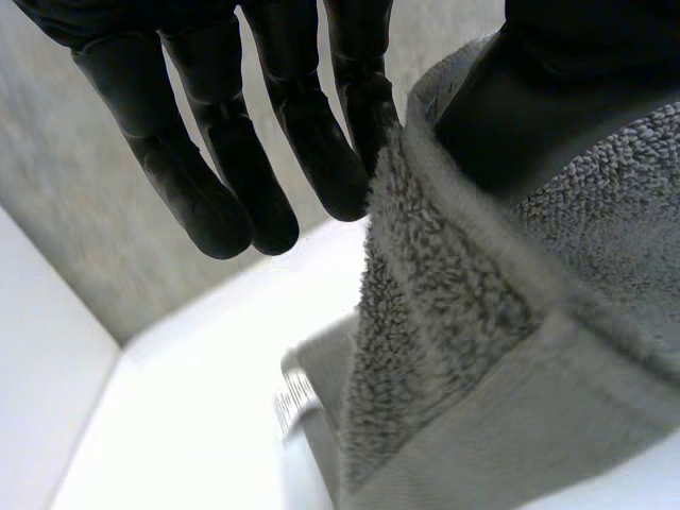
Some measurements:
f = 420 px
Report the depth value at pixel [266, 374]. Give it in inches. Leave out the unit.
14.9

